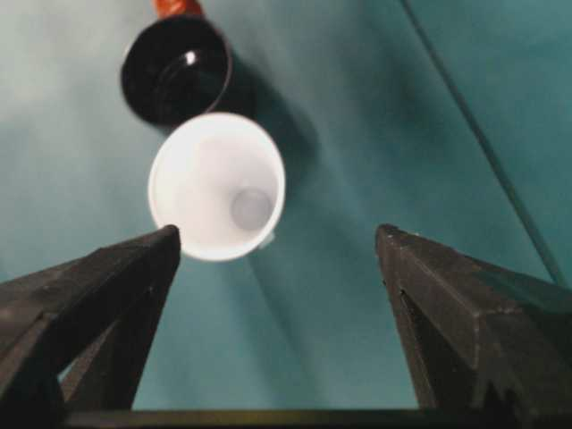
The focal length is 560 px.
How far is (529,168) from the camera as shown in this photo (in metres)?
0.345

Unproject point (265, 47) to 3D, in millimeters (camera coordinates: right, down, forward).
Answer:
(-22, -136, 394)

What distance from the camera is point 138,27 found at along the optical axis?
0.419 metres

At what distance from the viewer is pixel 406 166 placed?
1.182 ft

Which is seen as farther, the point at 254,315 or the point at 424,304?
the point at 254,315

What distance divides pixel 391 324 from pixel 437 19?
0.205 m

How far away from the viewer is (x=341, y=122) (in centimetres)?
37.3

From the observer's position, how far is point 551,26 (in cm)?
35.6

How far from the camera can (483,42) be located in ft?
1.191

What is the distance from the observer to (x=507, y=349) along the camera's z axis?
6.2cm

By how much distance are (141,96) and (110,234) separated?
10.1 centimetres

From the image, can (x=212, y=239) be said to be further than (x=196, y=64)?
No

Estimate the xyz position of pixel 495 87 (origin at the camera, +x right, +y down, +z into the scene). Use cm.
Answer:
(12.7, -9.9, 35.7)

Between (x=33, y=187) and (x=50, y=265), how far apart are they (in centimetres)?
6.2

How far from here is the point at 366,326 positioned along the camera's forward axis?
1.152 feet

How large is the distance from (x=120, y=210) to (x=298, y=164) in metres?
0.133

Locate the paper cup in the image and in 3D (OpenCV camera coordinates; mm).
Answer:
[217,187], at (-52, -35, 367)
